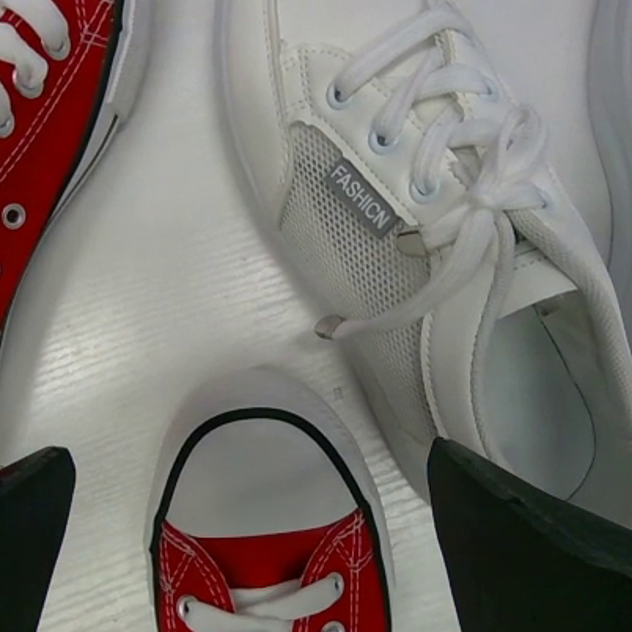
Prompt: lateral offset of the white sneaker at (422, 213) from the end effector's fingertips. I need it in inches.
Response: 2 in to the right

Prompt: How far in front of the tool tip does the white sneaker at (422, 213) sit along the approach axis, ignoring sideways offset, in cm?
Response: 7 cm

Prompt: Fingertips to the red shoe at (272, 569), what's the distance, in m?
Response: 0.07 m

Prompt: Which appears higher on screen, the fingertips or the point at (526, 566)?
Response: the fingertips

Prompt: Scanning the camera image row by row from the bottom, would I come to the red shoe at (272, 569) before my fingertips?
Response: yes

